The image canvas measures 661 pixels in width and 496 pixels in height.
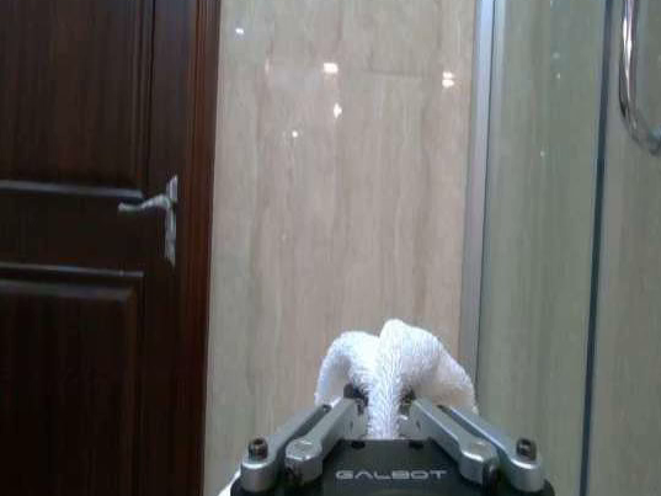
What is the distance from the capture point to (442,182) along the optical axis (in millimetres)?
774

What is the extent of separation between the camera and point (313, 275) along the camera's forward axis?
788 mm

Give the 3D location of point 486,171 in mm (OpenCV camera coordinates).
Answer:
(295, -107, 736)

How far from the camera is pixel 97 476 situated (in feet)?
3.002

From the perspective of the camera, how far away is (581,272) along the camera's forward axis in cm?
43.5

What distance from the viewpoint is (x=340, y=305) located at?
783 millimetres

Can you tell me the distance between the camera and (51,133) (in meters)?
0.927

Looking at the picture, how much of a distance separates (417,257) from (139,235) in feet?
1.981

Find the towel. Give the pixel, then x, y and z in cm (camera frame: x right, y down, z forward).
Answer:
[389, 369], at (2.9, 4.3, 18.7)

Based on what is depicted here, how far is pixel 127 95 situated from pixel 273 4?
1.208 feet

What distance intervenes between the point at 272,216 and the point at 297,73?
0.702 ft

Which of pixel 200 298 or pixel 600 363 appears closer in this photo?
pixel 600 363

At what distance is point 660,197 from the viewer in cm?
34.6

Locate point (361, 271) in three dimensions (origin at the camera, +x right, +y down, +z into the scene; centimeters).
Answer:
(6.3, 3.5, 78.1)

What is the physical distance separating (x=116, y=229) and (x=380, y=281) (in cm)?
58.8

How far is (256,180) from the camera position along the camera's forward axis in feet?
2.621

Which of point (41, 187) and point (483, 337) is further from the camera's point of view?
point (41, 187)

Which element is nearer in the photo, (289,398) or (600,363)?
(600,363)
